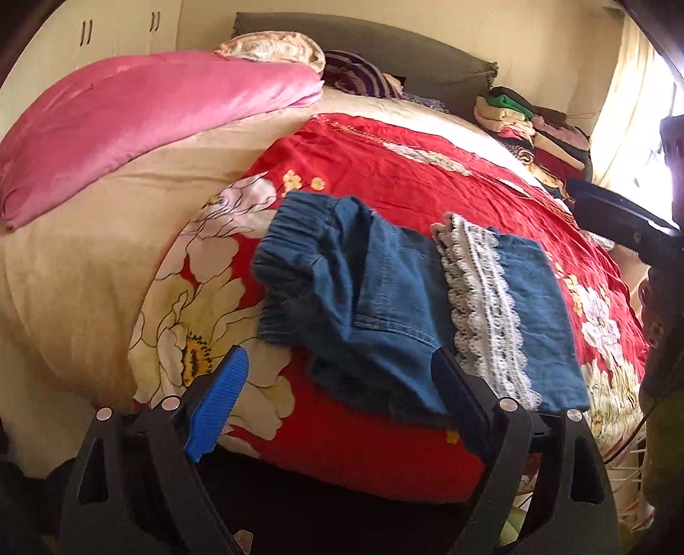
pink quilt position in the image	(141, 124)
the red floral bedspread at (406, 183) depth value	348 mm
